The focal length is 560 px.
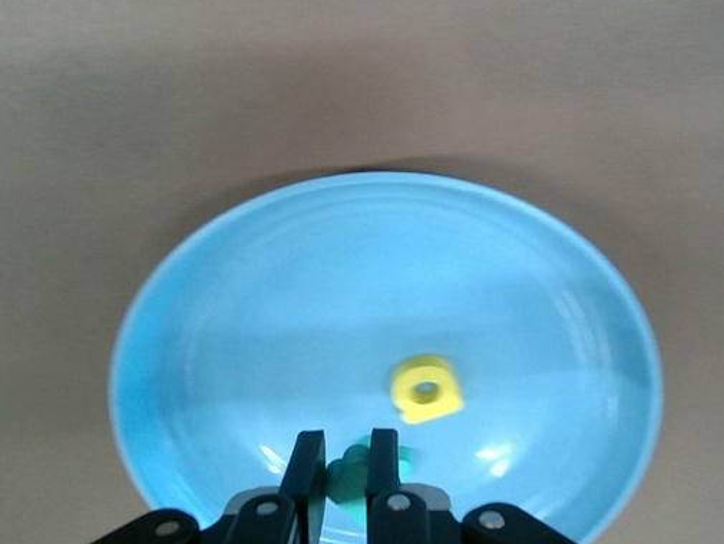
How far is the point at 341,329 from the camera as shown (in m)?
0.208

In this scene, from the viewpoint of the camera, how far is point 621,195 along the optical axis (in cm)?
18.6

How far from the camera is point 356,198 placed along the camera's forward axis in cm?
18.0

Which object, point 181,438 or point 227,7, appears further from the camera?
point 181,438

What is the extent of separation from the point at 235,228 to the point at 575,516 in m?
0.176

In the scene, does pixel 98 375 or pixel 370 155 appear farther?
pixel 98 375

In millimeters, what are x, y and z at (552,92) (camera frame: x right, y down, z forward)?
(61, -57, 172)

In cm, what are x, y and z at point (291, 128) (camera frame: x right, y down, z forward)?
(-2.3, -4.7, 18.0)

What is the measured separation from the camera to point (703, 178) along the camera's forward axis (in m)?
0.182

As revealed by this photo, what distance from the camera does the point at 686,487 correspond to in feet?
0.787

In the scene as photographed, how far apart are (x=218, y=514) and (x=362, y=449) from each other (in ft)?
0.342

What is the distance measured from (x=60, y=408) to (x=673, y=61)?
0.852ft

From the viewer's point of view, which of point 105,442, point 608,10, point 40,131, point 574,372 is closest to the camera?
point 608,10

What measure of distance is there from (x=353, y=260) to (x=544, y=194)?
0.069 meters

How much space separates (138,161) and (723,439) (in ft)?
0.835

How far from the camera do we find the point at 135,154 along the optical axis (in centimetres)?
18.6

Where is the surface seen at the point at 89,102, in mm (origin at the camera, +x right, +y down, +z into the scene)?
(-88, -55, 179)

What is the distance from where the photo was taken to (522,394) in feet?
0.711

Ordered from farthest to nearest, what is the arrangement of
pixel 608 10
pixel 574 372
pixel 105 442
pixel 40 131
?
pixel 105 442 → pixel 574 372 → pixel 40 131 → pixel 608 10

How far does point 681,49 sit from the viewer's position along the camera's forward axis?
0.165 metres

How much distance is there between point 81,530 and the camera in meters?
0.261

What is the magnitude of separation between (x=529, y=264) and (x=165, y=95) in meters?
0.133
